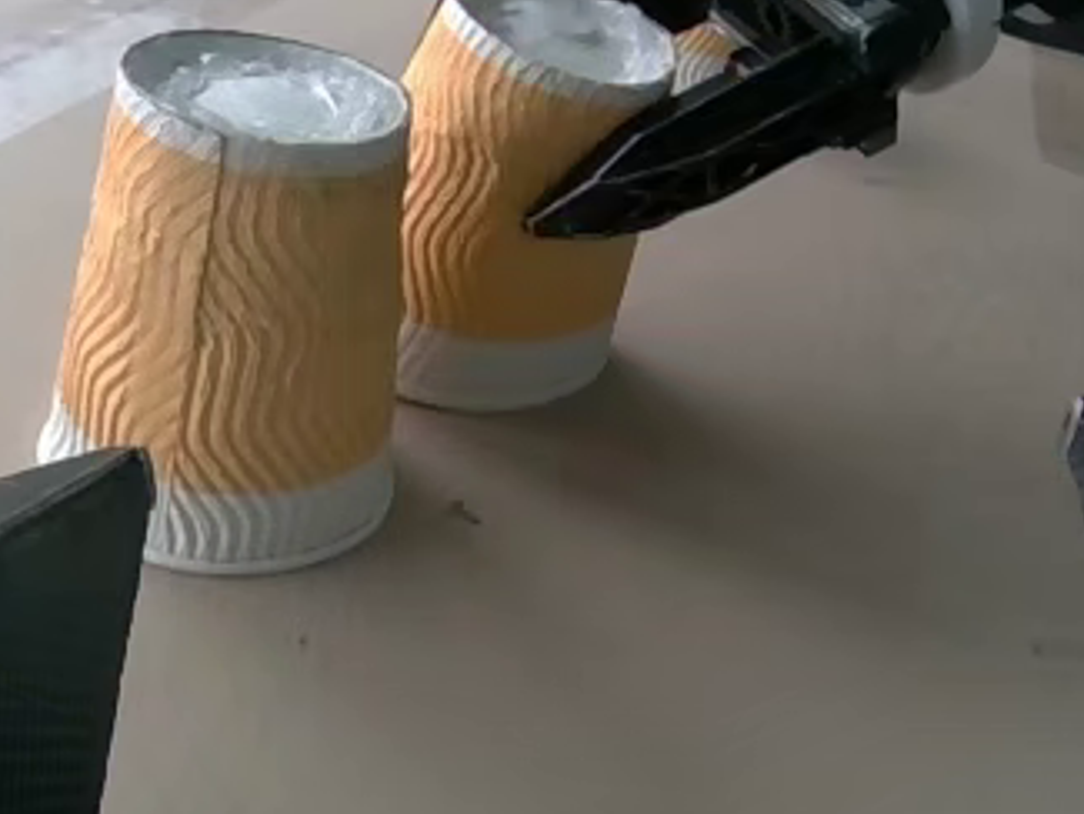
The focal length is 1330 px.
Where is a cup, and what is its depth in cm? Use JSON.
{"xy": [235, 311], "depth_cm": 21.6}
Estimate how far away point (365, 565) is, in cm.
24.8
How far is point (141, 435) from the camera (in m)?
0.229
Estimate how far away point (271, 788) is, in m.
0.198
